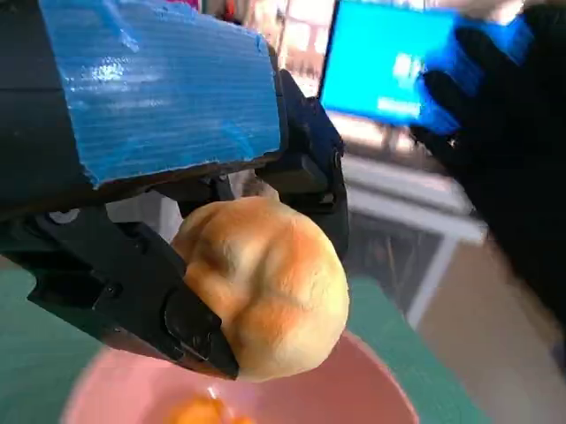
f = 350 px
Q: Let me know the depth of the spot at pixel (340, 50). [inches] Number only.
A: 46.1
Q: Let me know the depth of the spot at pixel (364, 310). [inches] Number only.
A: 18.2
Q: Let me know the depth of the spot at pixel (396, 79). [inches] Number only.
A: 45.0
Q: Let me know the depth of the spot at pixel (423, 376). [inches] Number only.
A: 14.7
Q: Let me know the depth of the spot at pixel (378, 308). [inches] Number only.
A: 18.6
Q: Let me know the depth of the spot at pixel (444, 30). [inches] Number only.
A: 41.3
